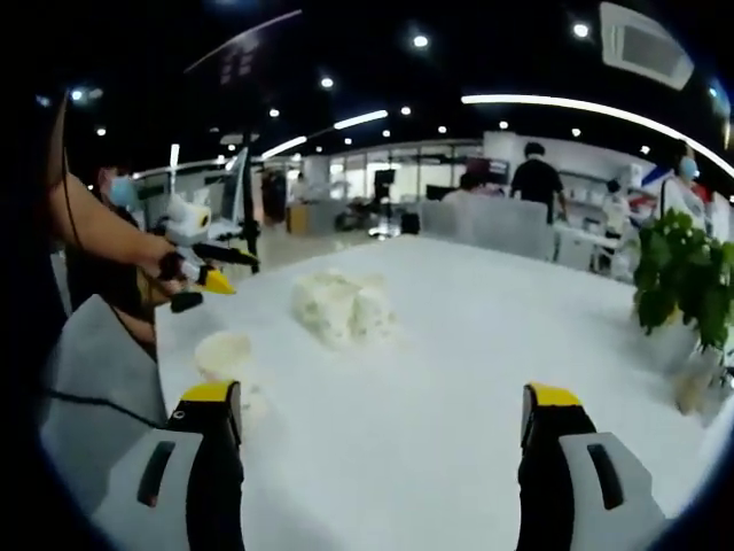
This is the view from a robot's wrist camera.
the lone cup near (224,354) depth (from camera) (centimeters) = 21
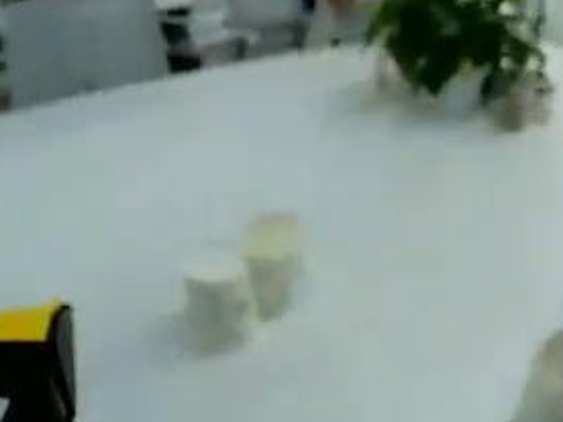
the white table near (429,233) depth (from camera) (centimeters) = 53
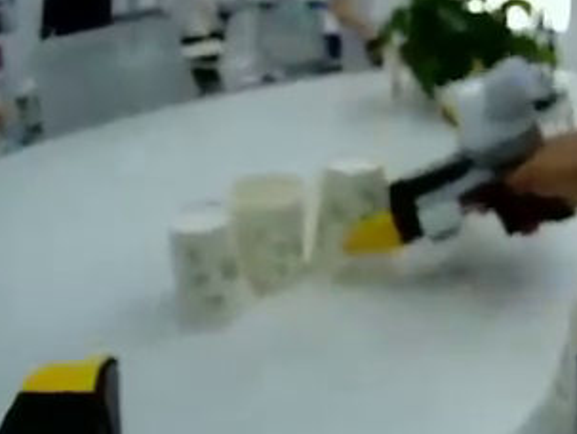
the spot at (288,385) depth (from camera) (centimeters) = 26
